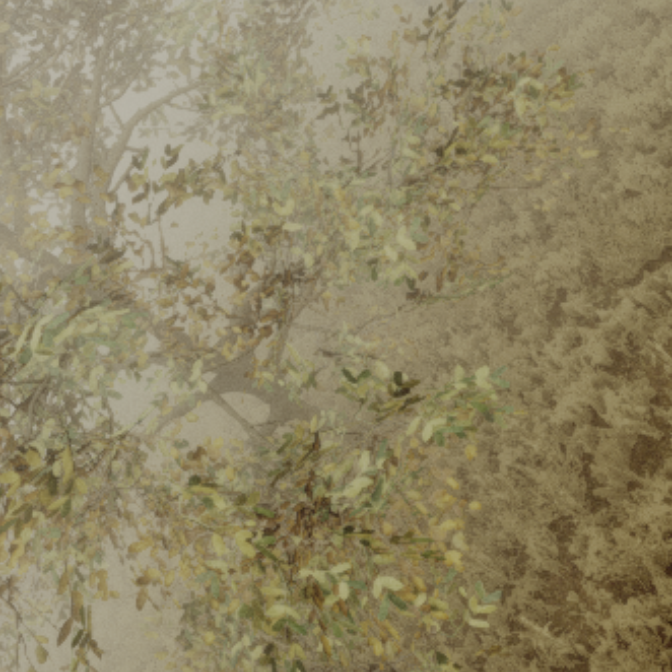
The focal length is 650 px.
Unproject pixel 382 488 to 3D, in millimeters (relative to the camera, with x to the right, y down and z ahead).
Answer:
(253, 963, 4617)

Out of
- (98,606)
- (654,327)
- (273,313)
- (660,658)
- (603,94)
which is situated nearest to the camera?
(273,313)

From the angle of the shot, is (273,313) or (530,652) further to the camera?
(530,652)

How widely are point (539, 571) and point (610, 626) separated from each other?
1349mm

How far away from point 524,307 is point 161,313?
5.56 metres

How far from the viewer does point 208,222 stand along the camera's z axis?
2275 cm

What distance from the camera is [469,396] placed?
4.46 meters

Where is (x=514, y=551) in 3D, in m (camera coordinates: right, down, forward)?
(1.92, 2.37, 8.42)

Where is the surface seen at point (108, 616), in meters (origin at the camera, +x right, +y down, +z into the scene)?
(-5.00, 5.92, 14.25)

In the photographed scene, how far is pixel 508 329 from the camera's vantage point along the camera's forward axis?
32.9 feet

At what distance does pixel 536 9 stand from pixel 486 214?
4737mm

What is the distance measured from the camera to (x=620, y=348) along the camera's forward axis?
27.4 feet

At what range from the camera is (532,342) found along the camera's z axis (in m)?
9.34

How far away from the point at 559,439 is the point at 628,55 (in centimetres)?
573

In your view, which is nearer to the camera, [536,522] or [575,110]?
[536,522]

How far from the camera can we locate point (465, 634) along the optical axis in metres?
8.41

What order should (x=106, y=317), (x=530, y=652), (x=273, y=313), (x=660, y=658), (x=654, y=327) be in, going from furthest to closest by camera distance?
(x=654, y=327), (x=530, y=652), (x=660, y=658), (x=273, y=313), (x=106, y=317)

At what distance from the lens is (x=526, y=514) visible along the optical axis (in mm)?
8151

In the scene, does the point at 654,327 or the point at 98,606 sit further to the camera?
the point at 98,606

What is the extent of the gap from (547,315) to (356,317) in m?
3.73

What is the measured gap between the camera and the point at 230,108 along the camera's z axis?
6353 millimetres

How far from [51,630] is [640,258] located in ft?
50.7

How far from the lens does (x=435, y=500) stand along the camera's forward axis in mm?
5193
